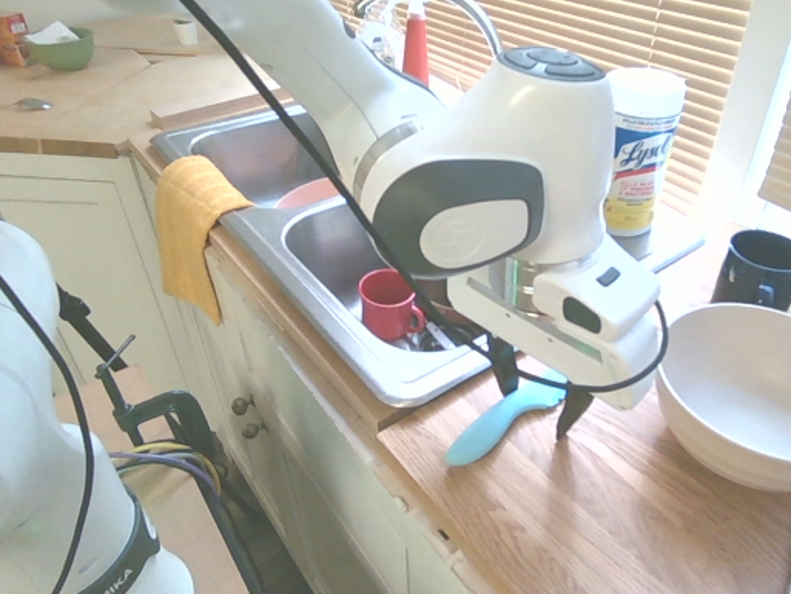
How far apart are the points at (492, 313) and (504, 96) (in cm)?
22.4
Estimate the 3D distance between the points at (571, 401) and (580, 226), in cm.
17.9
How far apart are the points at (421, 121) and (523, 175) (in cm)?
7.6
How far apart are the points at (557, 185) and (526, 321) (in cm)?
15.1
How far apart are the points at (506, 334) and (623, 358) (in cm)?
12.6
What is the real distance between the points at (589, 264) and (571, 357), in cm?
8.5
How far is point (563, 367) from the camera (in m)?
0.496
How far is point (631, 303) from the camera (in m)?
0.424
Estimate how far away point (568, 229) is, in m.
0.414
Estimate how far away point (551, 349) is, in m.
0.497
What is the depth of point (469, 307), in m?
0.559
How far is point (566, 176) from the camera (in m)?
0.385
